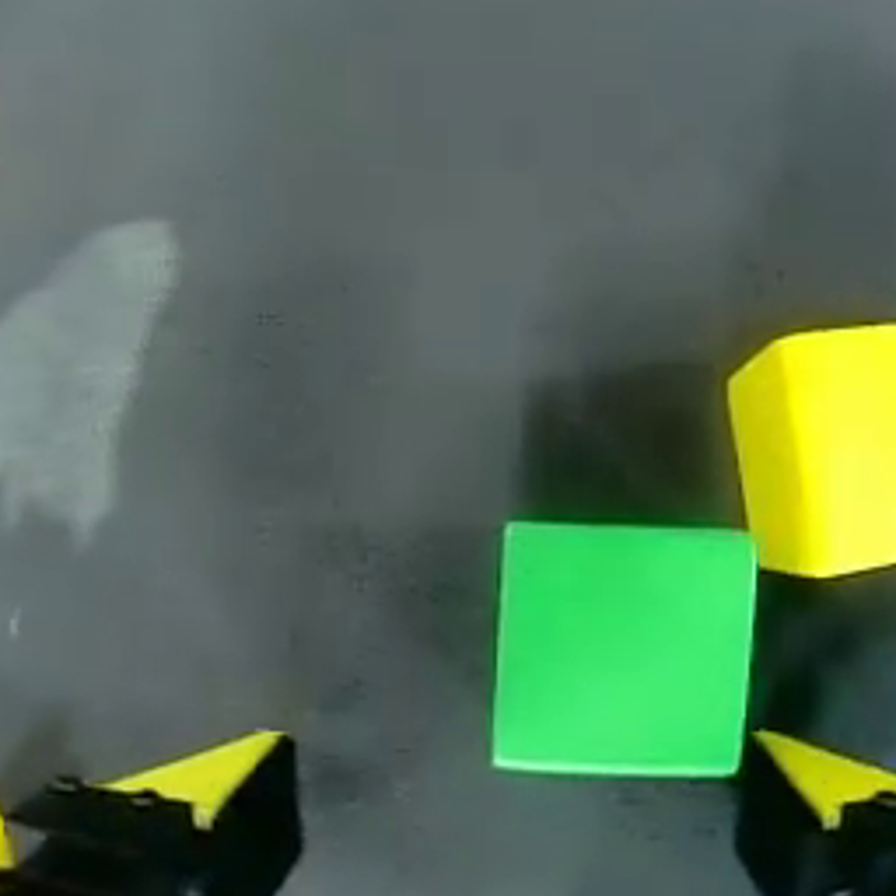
Prompt: In a mirror-image copy of the picture, is the green cube @ x=628, y=652 farther right than the yellow cube @ x=866, y=446?
Response: yes

Prompt: Would cropping away the right half of this picture keep the yellow cube @ x=866, y=446 in view?
Response: no

Prompt: Dragging the green cube @ x=628, y=652 to the right in the image: away from the centre or toward the centre?
Response: away from the centre

